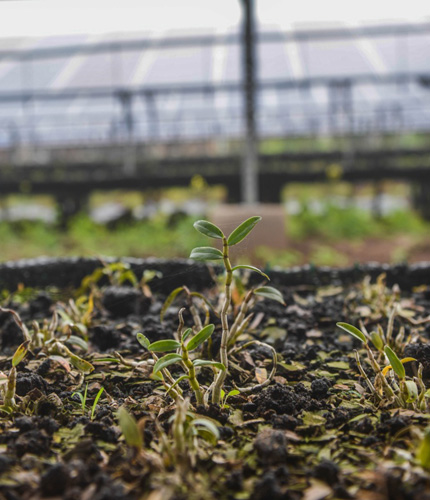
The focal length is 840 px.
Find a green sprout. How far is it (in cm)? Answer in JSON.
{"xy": [203, 332], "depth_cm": 47.5}
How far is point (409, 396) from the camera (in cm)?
48.9
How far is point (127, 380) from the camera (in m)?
0.549
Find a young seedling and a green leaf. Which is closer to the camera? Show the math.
Young seedling: at (228, 286), depth ≈ 49.9 cm
Green leaf: at (130, 429), depth ≈ 41.5 cm
Comparison: 41.5 < 49.9
Answer: green leaf
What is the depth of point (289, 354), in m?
0.591
